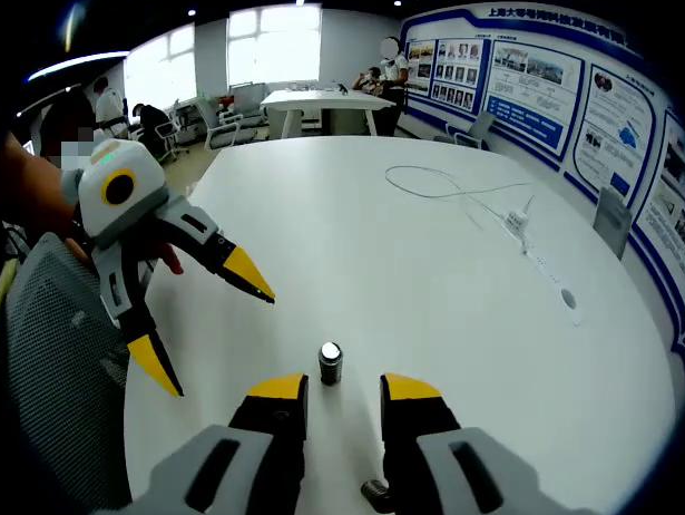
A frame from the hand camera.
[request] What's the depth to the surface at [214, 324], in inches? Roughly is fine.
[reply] 8 inches, roughly.
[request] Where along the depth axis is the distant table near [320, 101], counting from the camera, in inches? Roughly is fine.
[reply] Approximately 66 inches.
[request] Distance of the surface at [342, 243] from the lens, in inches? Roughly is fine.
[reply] 12 inches.
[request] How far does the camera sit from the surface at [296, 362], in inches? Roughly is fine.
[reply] 7 inches or so.
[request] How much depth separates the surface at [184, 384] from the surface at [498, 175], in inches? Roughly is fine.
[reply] Around 17 inches, I think.
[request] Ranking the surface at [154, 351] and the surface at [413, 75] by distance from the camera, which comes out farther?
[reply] The surface at [413, 75] lies farther out.
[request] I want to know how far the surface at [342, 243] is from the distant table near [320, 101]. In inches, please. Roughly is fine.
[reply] That's roughly 75 inches.
